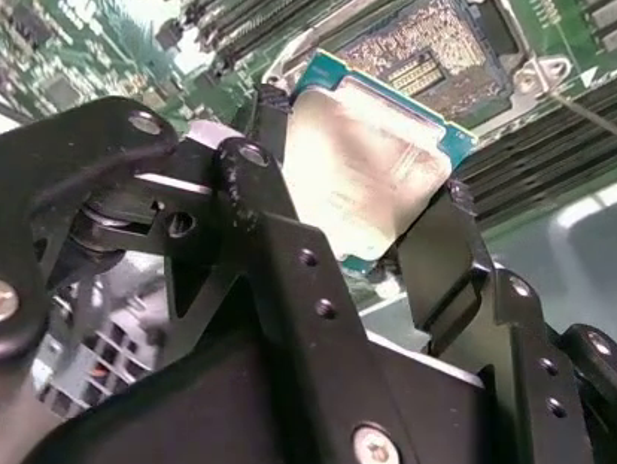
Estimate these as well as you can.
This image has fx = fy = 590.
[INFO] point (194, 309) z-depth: 0.10 m.
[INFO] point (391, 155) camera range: 0.14 m.
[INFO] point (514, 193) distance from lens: 0.26 m.
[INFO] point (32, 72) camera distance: 0.23 m.
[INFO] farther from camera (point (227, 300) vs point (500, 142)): Point (500, 142).
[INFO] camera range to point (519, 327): 0.10 m.
